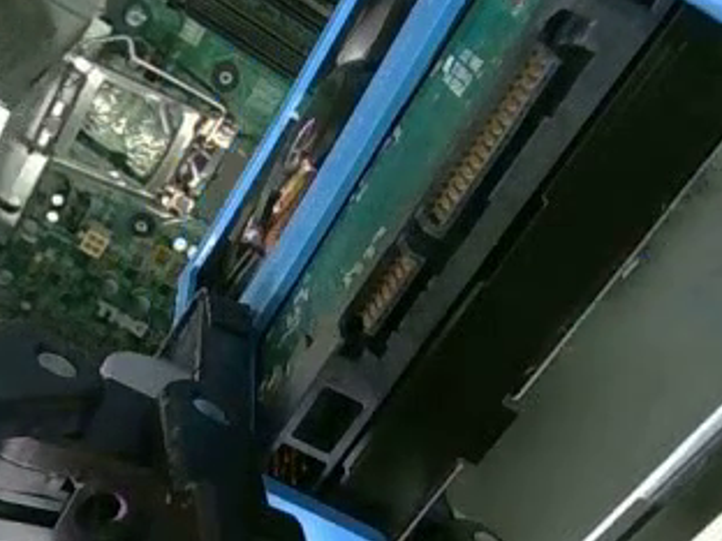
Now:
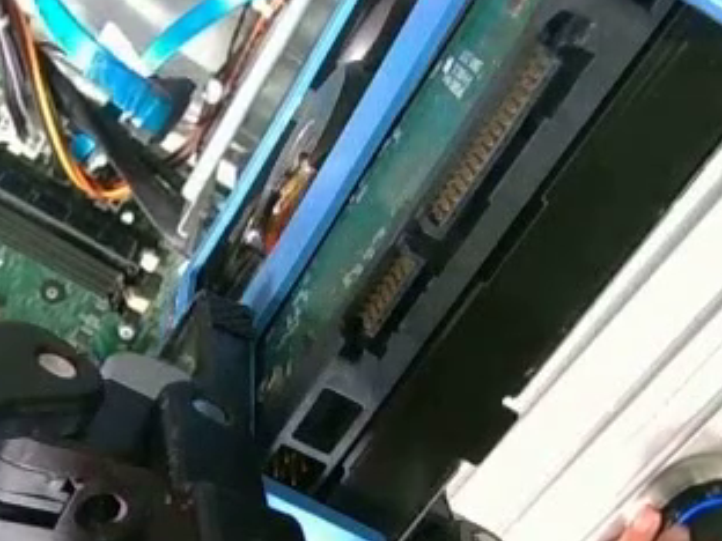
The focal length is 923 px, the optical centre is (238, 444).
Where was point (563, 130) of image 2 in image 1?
moved
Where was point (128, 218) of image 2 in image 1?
hidden
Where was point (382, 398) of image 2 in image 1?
moved
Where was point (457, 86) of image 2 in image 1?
moved
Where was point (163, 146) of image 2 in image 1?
out of view
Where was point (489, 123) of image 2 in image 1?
moved
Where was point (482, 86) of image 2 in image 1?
moved
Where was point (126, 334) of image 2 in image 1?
hidden
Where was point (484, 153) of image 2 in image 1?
moved
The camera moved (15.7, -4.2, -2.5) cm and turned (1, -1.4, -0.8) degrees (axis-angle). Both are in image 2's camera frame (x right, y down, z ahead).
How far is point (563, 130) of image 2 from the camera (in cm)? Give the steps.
Same point in image 1: it moved, so can't triangulate
Estimated depth: about 10.4 cm
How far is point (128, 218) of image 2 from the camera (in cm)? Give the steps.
Same point in image 1: hidden, so can't triangulate
Estimated depth: about 39.5 cm
